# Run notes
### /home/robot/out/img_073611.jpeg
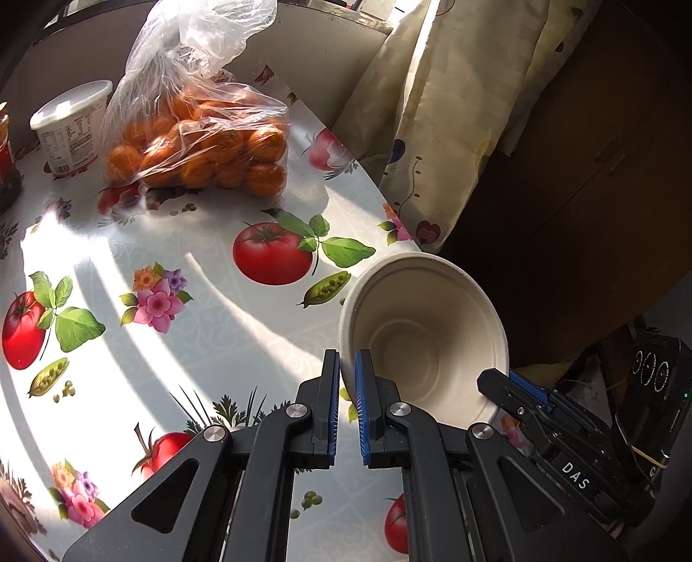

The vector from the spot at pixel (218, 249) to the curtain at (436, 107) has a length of 34.5 centimeters.
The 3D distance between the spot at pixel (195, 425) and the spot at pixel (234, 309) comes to 8.7 centimeters.
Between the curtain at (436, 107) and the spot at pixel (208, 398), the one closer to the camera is the spot at pixel (208, 398).
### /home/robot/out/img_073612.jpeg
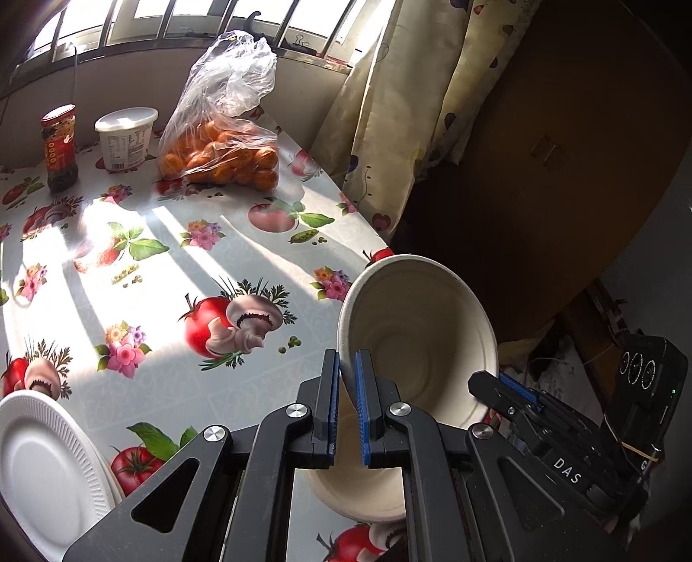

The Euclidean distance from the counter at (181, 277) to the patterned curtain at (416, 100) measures 52.6 centimeters.
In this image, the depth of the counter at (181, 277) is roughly 24.6 centimeters.
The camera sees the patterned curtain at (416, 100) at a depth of 42.9 centimeters.
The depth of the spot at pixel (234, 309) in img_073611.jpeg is 18.1 centimeters.
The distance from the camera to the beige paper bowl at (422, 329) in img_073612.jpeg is 19.9 centimeters.
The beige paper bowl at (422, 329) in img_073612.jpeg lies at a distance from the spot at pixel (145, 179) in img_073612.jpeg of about 44.3 centimeters.
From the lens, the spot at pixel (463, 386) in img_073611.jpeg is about 17.5 centimeters away.
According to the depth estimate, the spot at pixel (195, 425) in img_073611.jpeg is 13.1 centimeters from the camera.
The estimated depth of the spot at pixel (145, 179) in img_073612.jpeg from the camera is 30.7 centimeters.
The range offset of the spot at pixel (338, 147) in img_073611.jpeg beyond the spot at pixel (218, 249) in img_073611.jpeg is 8.7 centimeters.
